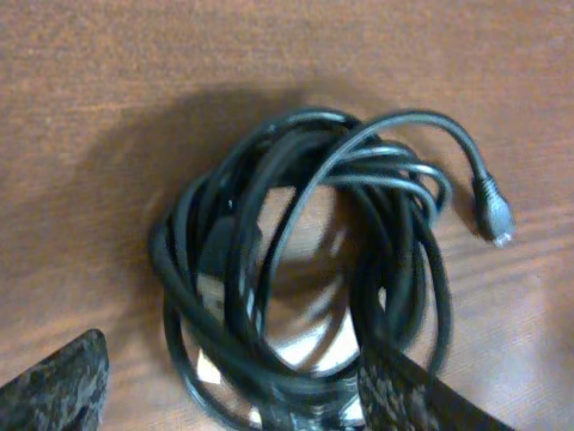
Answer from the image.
How much lateral travel brings the tool tip in line with the small plug? To line the gripper up with the small plug, it needs to move 13.3 centimetres to the right.
The small plug: still ahead of the fingertips after they advance 20 centimetres in the direction they face? True or false? false
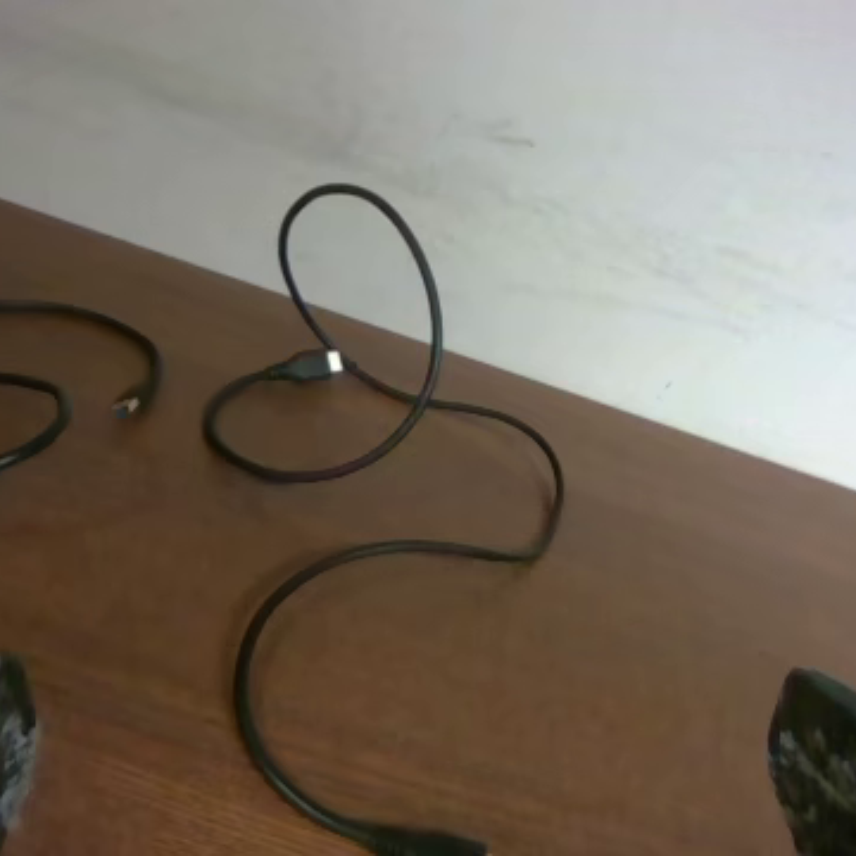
How much lateral travel brings the tool tip in line with the small plug at pixel (312, 364)? To line the gripper up with the small plug at pixel (312, 364), it needs to move 7.2 centimetres to the left.
The small plug at pixel (312, 364): still ahead of the fingertips after they advance 76 centimetres in the direction they face? True or false? false
